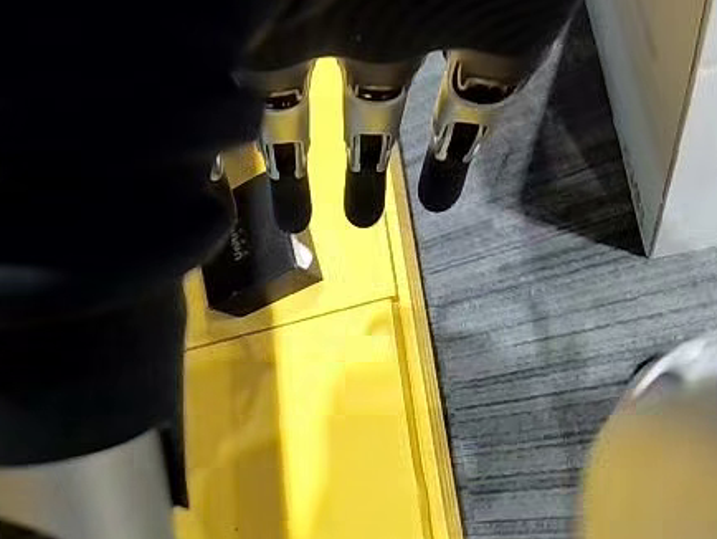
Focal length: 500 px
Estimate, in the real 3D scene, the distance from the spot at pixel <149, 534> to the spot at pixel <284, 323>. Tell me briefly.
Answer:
That's roughly 0.373 m.
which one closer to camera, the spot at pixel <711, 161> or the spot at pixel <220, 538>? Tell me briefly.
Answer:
I'd say the spot at pixel <711, 161>.
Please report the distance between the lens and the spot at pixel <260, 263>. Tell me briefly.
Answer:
Maybe 0.425 m.
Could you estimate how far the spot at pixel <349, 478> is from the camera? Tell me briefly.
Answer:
0.375 m, roughly.
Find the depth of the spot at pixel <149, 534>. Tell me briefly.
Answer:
The camera is 0.066 m from the spot at pixel <149, 534>.
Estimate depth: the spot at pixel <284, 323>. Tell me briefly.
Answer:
It's 0.437 m away.
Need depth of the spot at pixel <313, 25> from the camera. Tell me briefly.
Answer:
0.066 m.
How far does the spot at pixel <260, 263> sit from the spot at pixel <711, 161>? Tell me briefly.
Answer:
I'd say 0.332 m.
